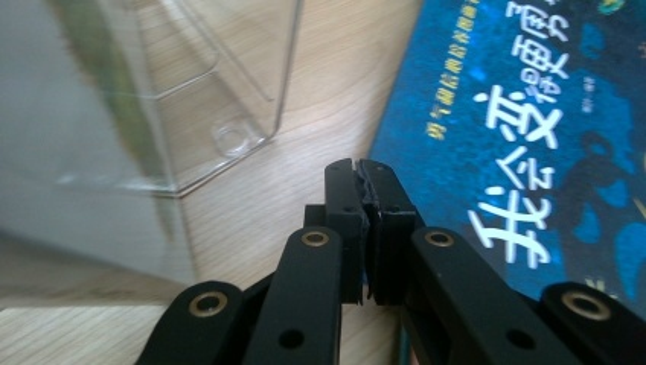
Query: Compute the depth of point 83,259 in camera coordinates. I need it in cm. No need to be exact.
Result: 12 cm
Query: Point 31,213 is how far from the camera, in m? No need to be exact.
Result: 0.12 m
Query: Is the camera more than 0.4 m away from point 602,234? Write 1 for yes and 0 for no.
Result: 0
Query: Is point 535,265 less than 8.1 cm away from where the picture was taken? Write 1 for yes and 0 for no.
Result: 0
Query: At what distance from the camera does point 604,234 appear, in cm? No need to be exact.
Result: 16 cm
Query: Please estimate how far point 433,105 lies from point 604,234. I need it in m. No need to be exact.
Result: 0.10 m
